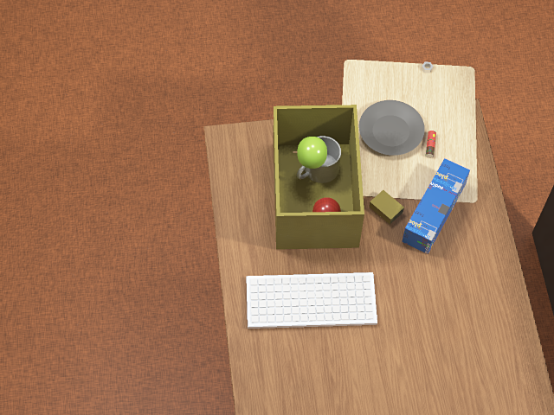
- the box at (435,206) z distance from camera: 2.63 meters
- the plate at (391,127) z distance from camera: 2.82 meters
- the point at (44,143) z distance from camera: 3.81 meters
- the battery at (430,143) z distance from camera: 2.78 meters
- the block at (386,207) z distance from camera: 2.68 meters
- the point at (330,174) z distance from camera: 2.71 meters
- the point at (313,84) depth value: 3.94 meters
